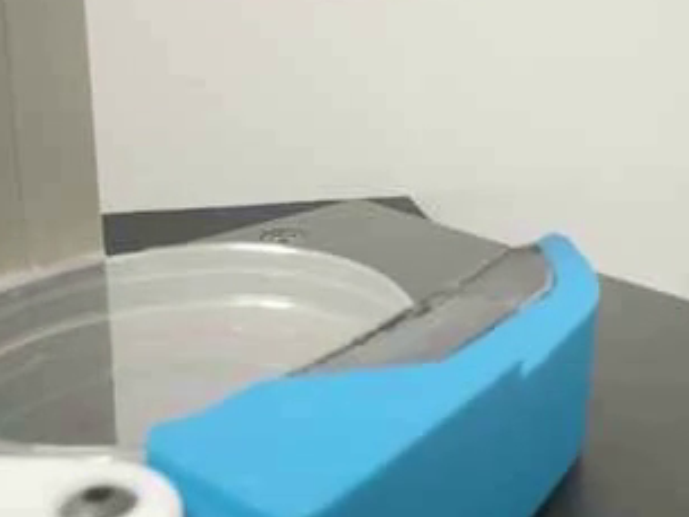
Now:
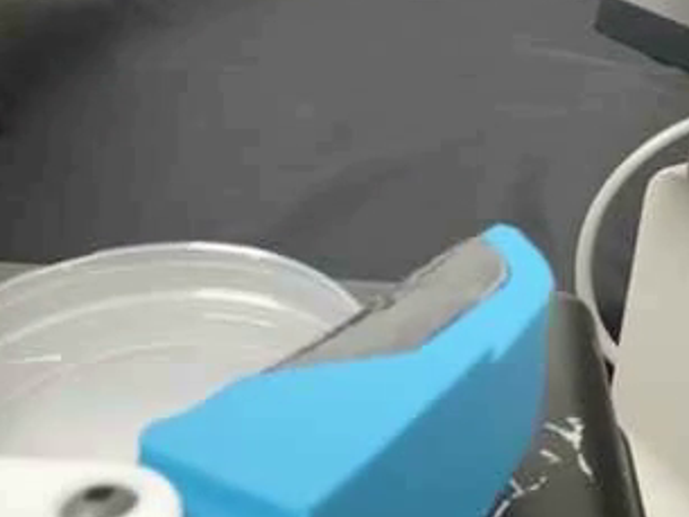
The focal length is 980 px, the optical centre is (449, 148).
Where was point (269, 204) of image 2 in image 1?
out of view
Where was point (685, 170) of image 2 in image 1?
out of view
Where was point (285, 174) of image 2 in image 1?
out of view
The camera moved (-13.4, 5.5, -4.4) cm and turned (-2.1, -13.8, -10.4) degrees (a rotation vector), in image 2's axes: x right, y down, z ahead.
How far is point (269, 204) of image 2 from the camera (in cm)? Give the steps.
Same point in image 1: out of view, so can't triangulate
Estimated depth ≈ 46.1 cm
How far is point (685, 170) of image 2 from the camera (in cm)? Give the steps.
Same point in image 1: out of view, so can't triangulate
Estimated depth ≈ 27.0 cm
